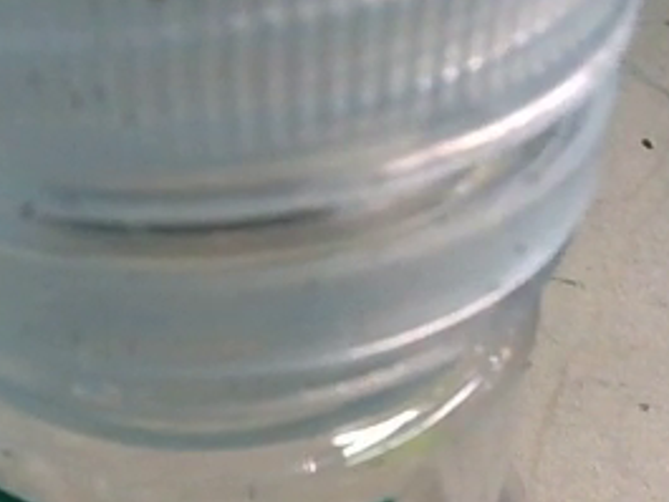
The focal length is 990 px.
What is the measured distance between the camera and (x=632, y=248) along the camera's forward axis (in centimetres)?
27.9

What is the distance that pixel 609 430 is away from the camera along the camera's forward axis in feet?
0.751

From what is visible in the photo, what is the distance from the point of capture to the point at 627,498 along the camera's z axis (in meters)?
0.215

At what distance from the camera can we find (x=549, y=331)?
0.253 m

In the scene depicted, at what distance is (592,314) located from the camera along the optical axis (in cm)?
25.8

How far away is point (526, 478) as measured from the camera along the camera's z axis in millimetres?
217

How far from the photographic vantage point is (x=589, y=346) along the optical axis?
0.249 metres

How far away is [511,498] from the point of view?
214mm

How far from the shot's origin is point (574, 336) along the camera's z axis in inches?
9.90
